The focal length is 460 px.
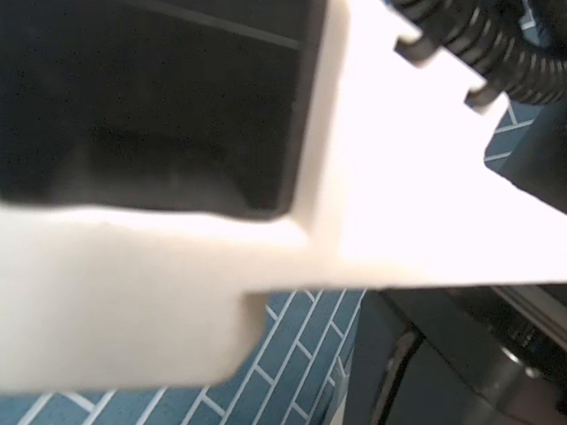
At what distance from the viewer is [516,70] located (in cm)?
7.2

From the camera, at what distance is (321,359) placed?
65.8 cm

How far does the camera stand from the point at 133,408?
18.77 inches

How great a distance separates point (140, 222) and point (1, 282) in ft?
0.046

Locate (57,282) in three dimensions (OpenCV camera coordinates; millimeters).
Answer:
(-22, 7, 55)

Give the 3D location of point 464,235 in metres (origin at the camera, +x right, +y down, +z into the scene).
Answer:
(0.025, 0.003, 0.060)

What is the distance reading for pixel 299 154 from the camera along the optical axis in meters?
0.055

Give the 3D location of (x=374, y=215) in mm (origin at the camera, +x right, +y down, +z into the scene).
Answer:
(11, 1, 57)

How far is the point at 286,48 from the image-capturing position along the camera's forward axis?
51mm

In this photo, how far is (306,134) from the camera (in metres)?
0.054

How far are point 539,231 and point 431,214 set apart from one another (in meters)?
0.020

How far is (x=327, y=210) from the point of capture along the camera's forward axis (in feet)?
0.179

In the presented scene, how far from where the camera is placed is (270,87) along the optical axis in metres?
0.052

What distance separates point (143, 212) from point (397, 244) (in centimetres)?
2.9

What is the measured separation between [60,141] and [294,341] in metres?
0.602

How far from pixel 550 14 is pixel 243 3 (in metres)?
0.055

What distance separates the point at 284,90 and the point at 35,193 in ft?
0.085

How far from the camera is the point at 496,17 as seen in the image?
0.068 m
